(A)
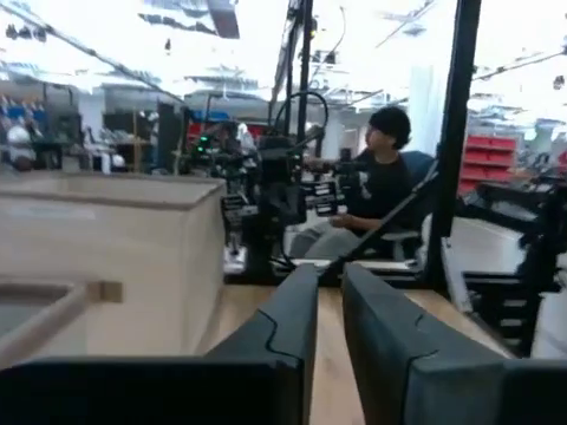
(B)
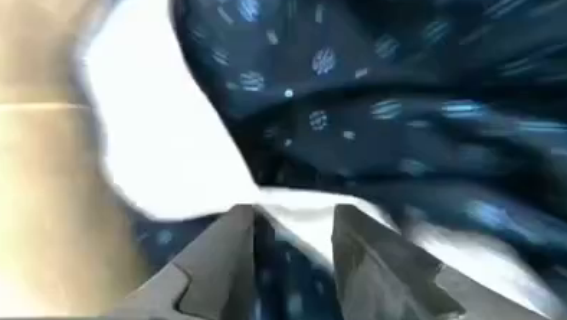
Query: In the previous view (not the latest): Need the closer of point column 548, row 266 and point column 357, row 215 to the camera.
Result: point column 548, row 266
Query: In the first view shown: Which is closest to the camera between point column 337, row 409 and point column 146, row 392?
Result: point column 146, row 392
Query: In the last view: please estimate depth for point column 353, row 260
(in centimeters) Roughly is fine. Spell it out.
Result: nine centimetres
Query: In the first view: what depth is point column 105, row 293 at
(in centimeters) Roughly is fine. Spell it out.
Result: forty-three centimetres
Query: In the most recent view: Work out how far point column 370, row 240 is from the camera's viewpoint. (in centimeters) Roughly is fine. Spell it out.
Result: nine centimetres
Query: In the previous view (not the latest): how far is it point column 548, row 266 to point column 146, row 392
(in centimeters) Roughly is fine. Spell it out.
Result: ninety-four centimetres
